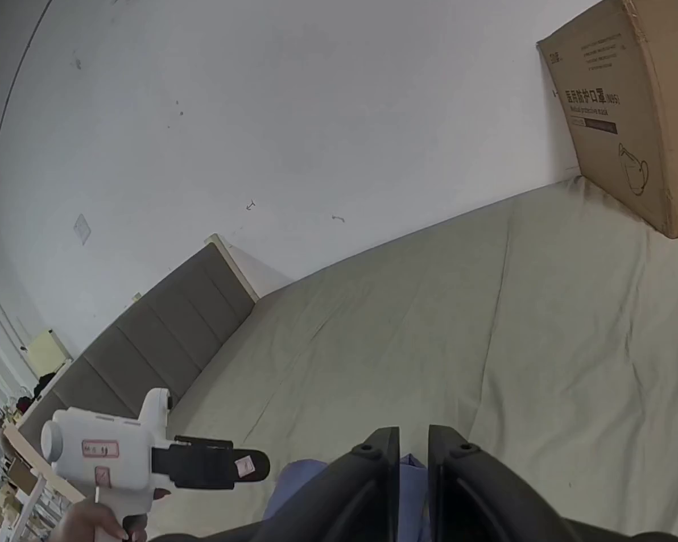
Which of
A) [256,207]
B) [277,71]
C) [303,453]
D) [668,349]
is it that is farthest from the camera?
[256,207]

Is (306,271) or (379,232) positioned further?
(306,271)

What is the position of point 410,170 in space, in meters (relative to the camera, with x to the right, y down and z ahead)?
(0.248, -0.368, 1.122)

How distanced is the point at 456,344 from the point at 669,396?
1.178ft

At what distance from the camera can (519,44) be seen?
790 millimetres

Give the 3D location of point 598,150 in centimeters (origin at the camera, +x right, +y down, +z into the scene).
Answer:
(70.8, -36.8, 67.2)

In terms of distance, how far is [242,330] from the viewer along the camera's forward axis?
1.294 metres

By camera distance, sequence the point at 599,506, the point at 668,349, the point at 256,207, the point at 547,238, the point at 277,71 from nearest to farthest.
the point at 599,506 → the point at 668,349 → the point at 547,238 → the point at 277,71 → the point at 256,207

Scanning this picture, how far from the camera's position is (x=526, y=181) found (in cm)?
99.5

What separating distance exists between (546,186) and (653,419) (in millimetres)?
952

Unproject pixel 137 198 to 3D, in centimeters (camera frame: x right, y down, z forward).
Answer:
(-112.8, -41.0, 158.0)

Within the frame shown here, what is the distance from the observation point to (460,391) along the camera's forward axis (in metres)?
0.431

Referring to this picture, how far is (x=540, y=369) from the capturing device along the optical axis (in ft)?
1.231

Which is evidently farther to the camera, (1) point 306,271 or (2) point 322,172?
(1) point 306,271

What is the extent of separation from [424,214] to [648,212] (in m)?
0.789

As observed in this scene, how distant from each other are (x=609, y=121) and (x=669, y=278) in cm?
44.1

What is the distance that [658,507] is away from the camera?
13.4 cm

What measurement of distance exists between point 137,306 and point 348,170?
92.0 centimetres

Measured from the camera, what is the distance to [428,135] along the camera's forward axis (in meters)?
1.044

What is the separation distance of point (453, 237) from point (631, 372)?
28.61 inches

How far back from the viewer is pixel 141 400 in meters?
0.918

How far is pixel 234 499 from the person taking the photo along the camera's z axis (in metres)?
0.480

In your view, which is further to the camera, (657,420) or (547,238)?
(547,238)
